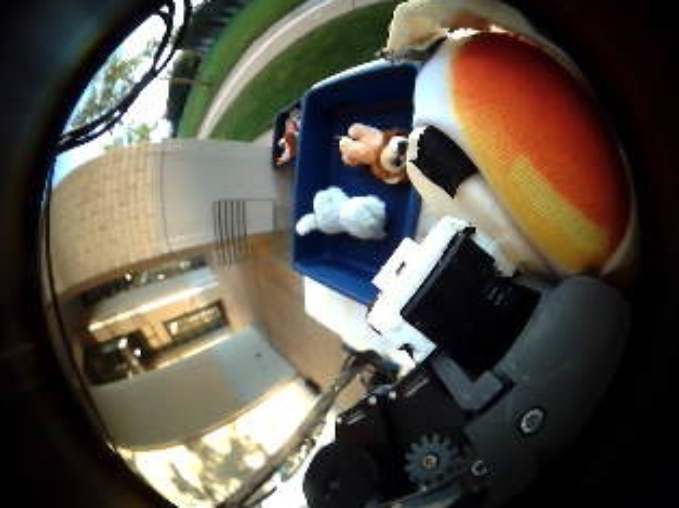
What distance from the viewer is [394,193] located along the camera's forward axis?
0.918 feet

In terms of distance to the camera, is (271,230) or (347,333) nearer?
(347,333)

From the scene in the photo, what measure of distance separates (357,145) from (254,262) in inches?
112.56

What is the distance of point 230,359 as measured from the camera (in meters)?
2.81

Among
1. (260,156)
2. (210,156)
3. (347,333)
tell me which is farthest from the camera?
(260,156)

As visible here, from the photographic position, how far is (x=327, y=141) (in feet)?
1.04

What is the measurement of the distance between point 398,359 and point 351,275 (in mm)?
263

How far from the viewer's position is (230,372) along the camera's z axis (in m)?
2.51

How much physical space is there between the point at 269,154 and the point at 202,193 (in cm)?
68.4

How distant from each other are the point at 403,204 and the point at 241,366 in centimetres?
414.0

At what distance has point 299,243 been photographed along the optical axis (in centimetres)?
35.3

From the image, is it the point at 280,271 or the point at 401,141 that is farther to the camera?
the point at 280,271

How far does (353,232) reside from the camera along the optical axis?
0.28 metres

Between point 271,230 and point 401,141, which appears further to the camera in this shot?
point 271,230

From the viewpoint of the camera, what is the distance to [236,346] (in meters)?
3.18

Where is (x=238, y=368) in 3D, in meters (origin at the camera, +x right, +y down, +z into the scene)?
(-2.109, 2.449, 2.666)

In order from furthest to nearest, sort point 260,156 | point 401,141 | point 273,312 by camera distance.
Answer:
point 273,312 > point 260,156 > point 401,141

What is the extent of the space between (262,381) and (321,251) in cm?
358.5

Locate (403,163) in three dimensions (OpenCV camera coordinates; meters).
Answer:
(0.100, -0.140, 0.224)

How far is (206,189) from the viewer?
36.96 inches

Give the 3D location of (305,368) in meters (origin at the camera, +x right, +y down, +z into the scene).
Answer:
(-0.588, 2.048, 2.532)

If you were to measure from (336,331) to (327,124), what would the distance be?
562mm

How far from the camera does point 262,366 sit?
2834 mm
